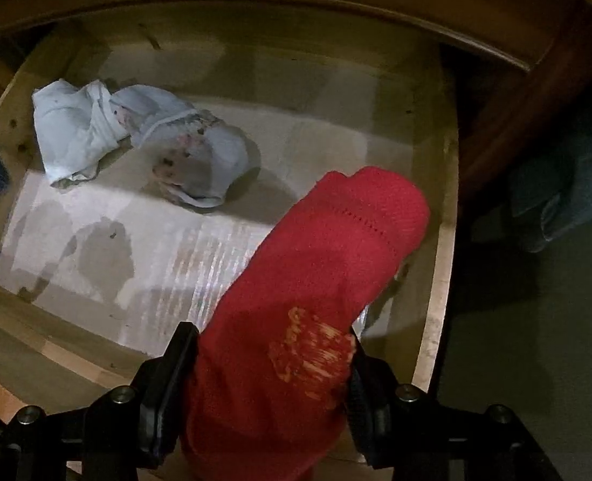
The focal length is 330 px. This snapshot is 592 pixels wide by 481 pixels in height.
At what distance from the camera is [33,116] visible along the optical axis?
8.91 inches

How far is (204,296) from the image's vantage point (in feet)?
0.711

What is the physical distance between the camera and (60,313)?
20.9cm

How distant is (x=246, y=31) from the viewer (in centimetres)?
24.9

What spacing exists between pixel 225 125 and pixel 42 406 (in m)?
0.211

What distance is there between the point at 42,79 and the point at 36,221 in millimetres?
140

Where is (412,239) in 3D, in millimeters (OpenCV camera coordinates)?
(41, 0, 112)

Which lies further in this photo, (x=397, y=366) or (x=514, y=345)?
(x=514, y=345)

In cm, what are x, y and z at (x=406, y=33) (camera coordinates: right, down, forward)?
(8.8, -15.8, 20.9)

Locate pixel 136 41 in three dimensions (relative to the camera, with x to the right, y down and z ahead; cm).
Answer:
(-15.8, -20.6, 26.7)

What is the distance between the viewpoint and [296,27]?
0.235 meters

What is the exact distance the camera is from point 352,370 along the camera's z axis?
8.9 centimetres

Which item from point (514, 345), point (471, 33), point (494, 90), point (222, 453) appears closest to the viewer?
point (222, 453)

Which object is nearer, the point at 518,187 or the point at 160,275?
the point at 518,187

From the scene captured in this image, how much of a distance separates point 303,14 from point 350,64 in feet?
0.215

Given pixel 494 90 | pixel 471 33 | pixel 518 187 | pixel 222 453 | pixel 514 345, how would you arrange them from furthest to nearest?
1. pixel 514 345
2. pixel 518 187
3. pixel 494 90
4. pixel 471 33
5. pixel 222 453

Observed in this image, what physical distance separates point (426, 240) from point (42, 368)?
214 millimetres

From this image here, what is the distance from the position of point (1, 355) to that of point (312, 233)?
0.159 meters

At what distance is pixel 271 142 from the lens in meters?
0.245

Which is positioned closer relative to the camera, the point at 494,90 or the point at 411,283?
the point at 494,90

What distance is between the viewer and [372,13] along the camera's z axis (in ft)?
0.361

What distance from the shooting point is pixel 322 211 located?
0.350 ft

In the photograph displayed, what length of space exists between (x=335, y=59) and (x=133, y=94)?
175mm
